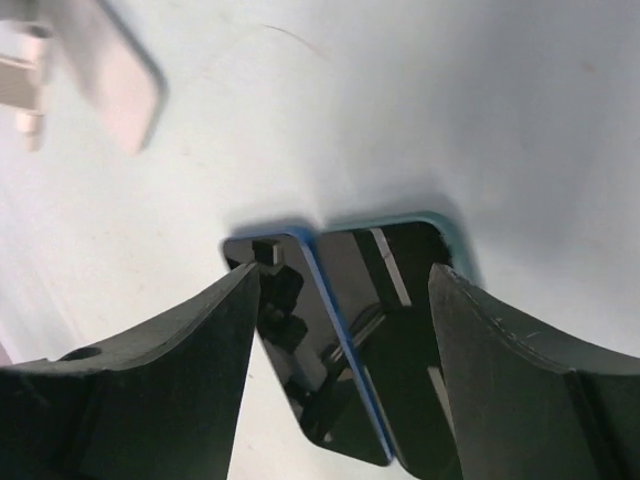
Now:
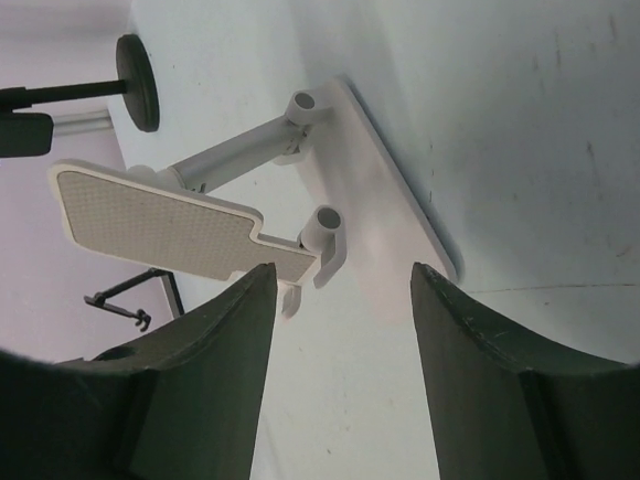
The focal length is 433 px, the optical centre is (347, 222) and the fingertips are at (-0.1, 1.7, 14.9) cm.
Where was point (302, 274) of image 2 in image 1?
[37, 97]
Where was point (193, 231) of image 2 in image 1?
out of view
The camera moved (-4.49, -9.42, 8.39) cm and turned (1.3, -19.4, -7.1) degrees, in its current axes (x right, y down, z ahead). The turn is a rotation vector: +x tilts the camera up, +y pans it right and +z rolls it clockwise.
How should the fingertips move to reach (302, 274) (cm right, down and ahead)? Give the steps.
In image 1: (37, 97)
Lens distortion: small
Corrected for the turn = (37, 97) rotated by (-1.3, 19.4, 7.1) degrees = (236, 102)
Disparity in y = 102 - 274 = -172 px
Pixels from centre = 102 - 222 = -120 px
Depth = (focal length * move down - pixels from centre * move ahead) / disparity = (433 * (-9.42) - (-120) * 8.39) / (-172) = (-4078.86 - (-1006.8)) / (-172) = -3072.06 / (-172) = 17.9 cm
Right of the camera = (x - centre x) * depth / focal length = (302 - 347) * 17.9 / 433 = -1.9 cm
Down from the camera = (y - centre y) * depth / focal length = (274 - 222) * 17.9 / 433 = 2.1 cm
From the fingertips = (right, down, depth) - fingertips = (-1.9, 2.1, 17.9) - (-0.1, 1.7, 14.9) = (-1.8, 0.4, 3.0) cm
If I closed now, would that point be between the fingertips? no
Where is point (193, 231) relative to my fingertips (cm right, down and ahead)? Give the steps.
In image 1: out of view, so can't triangulate
Depth ~ 15.4 cm
Right of the camera = (x - centre x) * depth / focal length = (193 - 347) * 15.4 / 433 = -5.5 cm
Down from the camera = (y - centre y) * depth / focal length = (231 - 222) * 15.4 / 433 = 0.3 cm
From the fingertips = (right, down, depth) - fingertips = (-5.5, 0.3, 15.4) - (-0.1, 1.7, 14.9) = (-5.4, -1.4, 0.5) cm
If I closed now, would that point be between the fingertips? no
